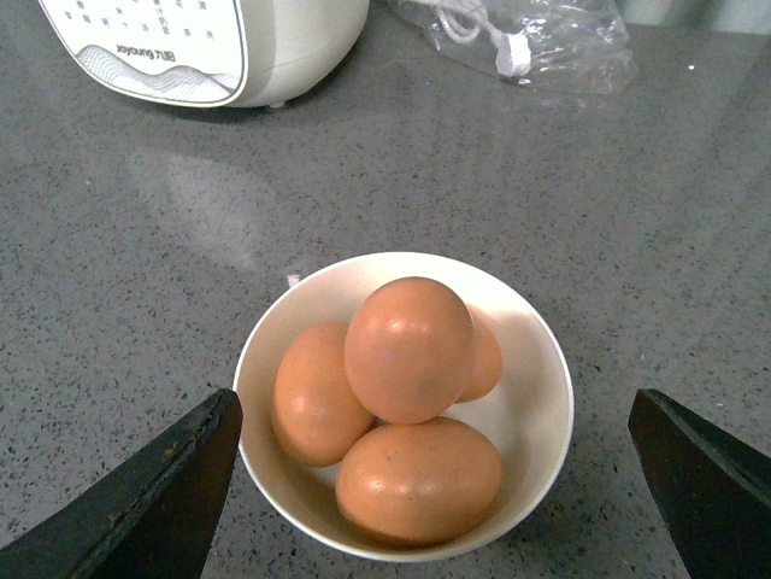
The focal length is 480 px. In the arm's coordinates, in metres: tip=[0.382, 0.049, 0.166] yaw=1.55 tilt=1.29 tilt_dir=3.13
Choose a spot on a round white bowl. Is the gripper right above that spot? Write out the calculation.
Round white bowl: at (536, 363)
Where the gripper would land: (417, 507)
Error right in the picture ≈ 0.047 m
Error up in the picture ≈ 0.053 m
Picture right, in the arm's axes = (cos(yaw), sin(yaw)) = (cos(1.55), sin(1.55)) = (0.021, 1.000)
Picture up, in the arm's axes = (-sin(yaw), cos(yaw)) = (-1.000, 0.021)
Move = error right × picture right + error up × picture up = 0.047 × (0.021, 1.000) + 0.053 × (-1.000, 0.021) = (-0.052, 0.048) m
Target = tip + move = (0.382, 0.049) + (-0.052, 0.048) = (0.330, 0.097) m
Length of the move = √((-0.052)² + 0.048²) = 0.071 m
Lined up (within 0.02 m)? 0.071 ≥ 0.02, so no
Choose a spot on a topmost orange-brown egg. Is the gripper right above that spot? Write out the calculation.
Topmost orange-brown egg: at (408, 348)
Where the gripper would land: (417, 507)
Error right in the picture ≈ -0.002 m
Error up in the picture ≈ 0.032 m
Picture right, in the arm's axes = (cos(yaw), sin(yaw)) = (cos(1.55), sin(1.55)) = (0.021, 1.000)
Picture up, in the arm's axes = (-sin(yaw), cos(yaw)) = (-1.000, 0.021)
Move = error right × picture right + error up × picture up = -0.002 × (0.021, 1.000) + 0.032 × (-1.000, 0.021) = (-0.032, -0.001) m
Target = tip + move = (0.382, 0.049) + (-0.032, -0.001) = (0.350, 0.048) m
Length of the move = √((-0.032)² + (-0.001)²) = 0.032 m
Lined up (within 0.02 m)? 0.032 ≥ 0.02, so no
